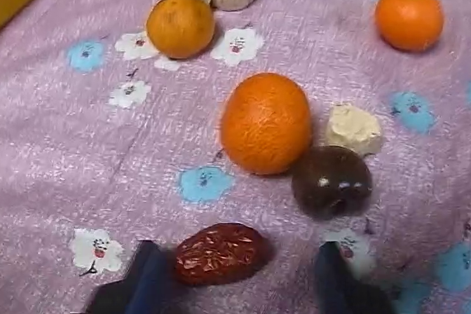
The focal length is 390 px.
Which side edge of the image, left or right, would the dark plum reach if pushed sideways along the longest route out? left
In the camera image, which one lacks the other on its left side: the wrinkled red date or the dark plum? the wrinkled red date
